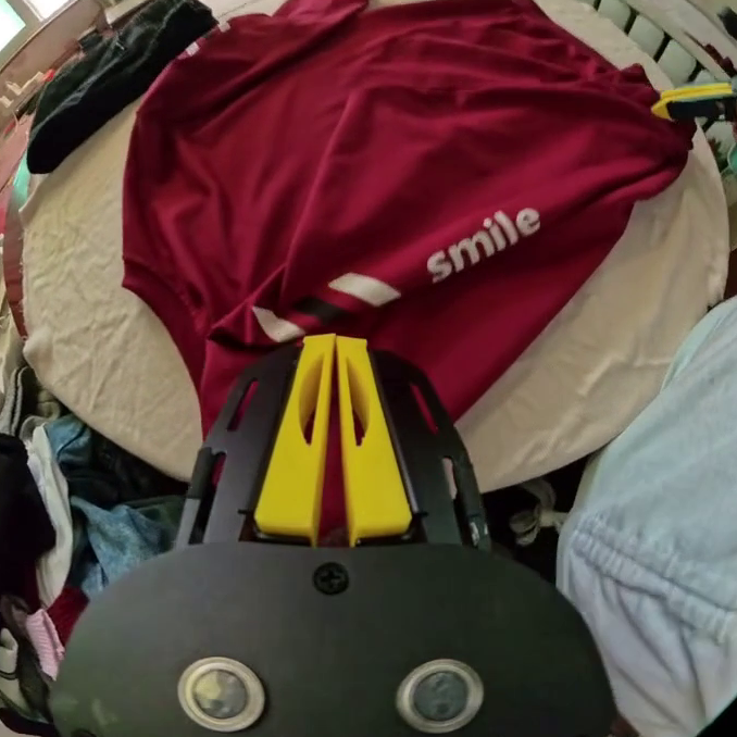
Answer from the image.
Estimate the distance between the camera and point (396,299). (Unit: metres) Number only.

0.175

Estimate the distance between the camera and point (174,414). (Unit: metres) Number only.

0.185

Estimate the distance between the camera and point (136,325). (Unit: metres) Number only.

0.192

